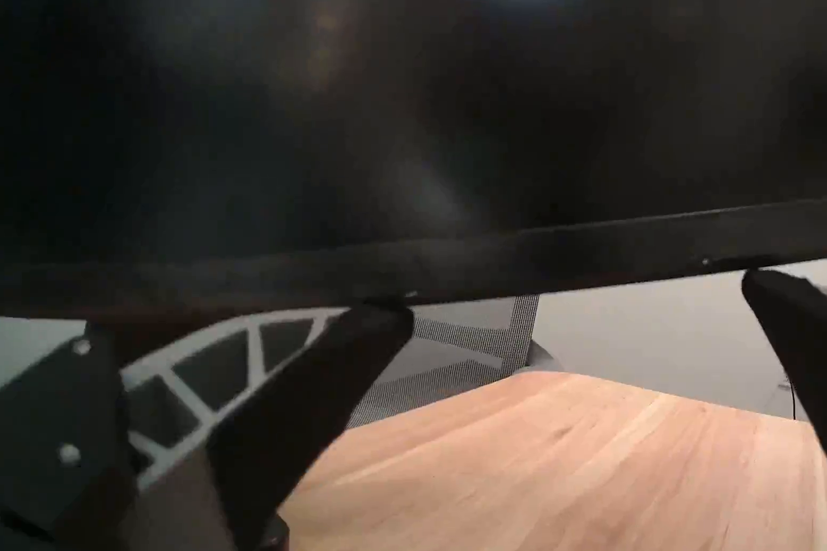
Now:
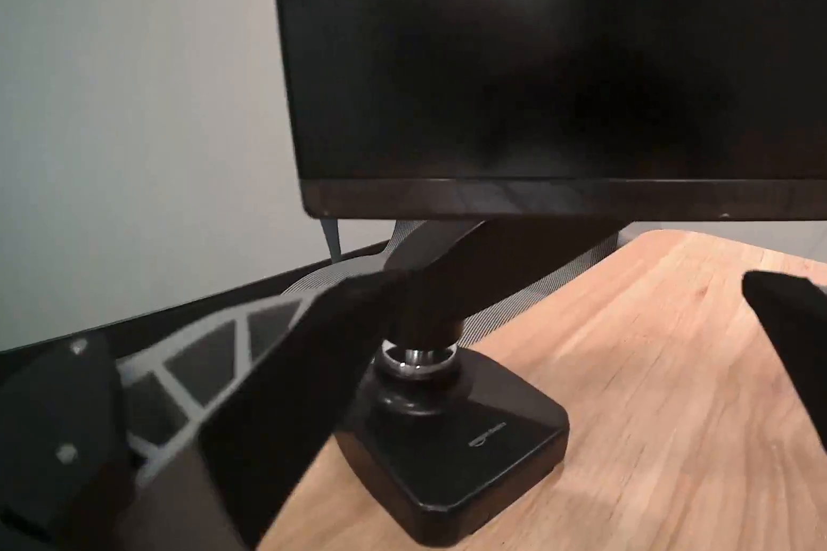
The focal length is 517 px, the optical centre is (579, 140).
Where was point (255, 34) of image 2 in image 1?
hidden
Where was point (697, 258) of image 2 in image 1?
[572, 399]
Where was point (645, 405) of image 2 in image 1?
[422, 546]
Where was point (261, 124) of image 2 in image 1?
hidden
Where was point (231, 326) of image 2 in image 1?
on the gripper
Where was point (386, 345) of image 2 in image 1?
hidden
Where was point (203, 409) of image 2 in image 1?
on the gripper
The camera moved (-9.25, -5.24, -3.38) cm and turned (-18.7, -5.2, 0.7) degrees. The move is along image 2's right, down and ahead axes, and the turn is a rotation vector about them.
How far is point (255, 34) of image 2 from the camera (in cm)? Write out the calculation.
Same point in image 1: hidden, so can't triangulate
Depth ≈ 135.3 cm
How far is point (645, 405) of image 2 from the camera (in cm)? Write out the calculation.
Same point in image 1: (422, 546)
Lens distortion: too large to triangulate
Depth ≈ 31.5 cm
